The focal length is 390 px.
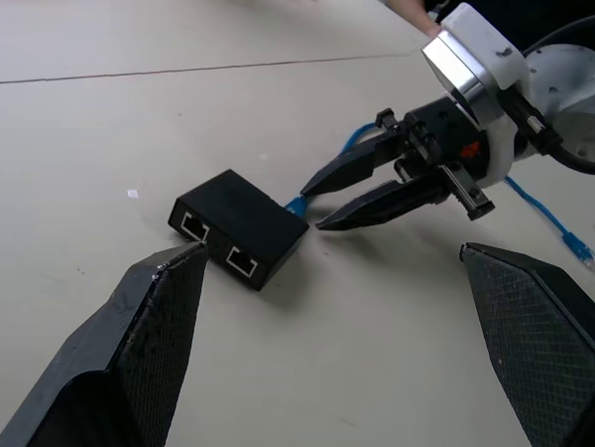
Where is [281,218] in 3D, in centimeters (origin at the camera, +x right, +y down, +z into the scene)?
(-0.9, -0.3, 21.3)

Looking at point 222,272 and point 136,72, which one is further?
point 136,72

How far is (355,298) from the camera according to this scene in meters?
0.21

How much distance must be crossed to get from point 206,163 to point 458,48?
0.15 metres

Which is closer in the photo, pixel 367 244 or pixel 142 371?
pixel 142 371

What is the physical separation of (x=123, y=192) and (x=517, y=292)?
0.17 metres

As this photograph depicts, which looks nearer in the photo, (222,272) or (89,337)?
(89,337)

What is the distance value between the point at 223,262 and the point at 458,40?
0.16 m

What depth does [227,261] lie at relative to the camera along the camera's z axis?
0.19m

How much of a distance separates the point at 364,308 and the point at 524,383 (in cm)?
13.3

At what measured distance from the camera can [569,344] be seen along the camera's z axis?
0.06 meters

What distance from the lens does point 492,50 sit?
181 millimetres

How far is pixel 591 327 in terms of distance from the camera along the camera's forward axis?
63 mm

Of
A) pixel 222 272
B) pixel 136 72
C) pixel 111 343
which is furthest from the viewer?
pixel 136 72

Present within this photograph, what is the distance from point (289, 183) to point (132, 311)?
18.8 cm

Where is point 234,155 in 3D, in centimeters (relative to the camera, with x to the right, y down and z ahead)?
(-3.9, -4.2, 24.5)

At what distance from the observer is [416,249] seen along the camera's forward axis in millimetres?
254

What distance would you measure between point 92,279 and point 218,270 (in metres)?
0.06

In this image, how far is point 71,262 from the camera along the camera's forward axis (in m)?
0.16

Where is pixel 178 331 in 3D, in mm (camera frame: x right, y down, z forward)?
(-24, 22, 79)

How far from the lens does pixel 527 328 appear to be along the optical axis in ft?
0.24

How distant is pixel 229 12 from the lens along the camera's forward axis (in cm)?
39.5

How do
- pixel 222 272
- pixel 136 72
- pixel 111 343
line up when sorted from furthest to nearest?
pixel 136 72 → pixel 222 272 → pixel 111 343
